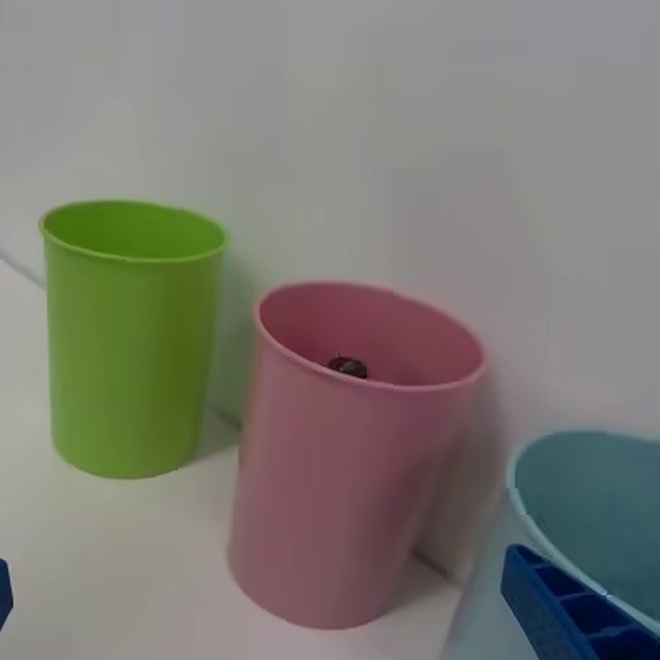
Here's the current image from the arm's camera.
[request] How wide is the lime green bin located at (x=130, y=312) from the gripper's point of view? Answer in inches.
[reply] 5.7 in
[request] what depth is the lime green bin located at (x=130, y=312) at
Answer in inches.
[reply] 20.7 in
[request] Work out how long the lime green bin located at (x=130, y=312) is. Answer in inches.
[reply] 10.4 in
